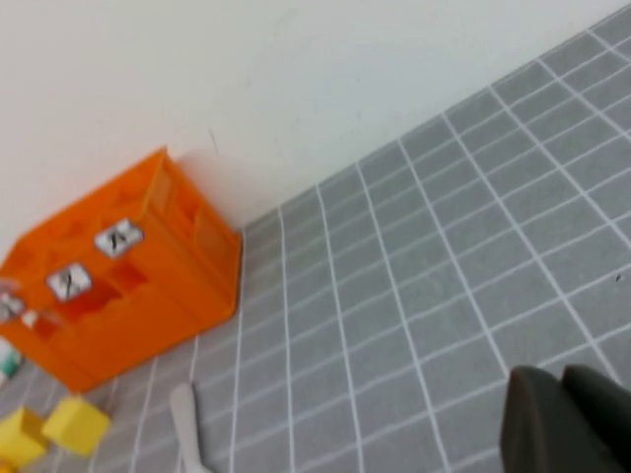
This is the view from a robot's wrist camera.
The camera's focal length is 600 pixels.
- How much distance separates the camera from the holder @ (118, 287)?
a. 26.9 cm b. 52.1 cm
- b. 52.1 cm
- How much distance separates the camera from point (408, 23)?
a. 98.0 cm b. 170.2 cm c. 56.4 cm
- c. 56.4 cm
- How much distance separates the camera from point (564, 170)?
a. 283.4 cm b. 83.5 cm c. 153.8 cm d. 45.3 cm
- d. 45.3 cm
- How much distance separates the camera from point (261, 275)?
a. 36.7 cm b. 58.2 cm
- b. 58.2 cm
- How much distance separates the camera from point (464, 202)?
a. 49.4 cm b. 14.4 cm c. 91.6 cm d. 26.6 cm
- a. 49.4 cm
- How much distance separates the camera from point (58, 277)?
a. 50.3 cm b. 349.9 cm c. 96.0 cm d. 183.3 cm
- a. 50.3 cm
